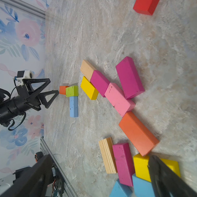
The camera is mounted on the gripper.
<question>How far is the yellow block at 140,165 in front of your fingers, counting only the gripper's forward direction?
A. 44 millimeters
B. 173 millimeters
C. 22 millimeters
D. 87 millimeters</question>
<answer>A</answer>
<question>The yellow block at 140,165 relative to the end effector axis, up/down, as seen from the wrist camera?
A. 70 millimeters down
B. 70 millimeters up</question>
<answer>A</answer>
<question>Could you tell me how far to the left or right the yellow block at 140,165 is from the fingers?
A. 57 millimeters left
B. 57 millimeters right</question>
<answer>B</answer>
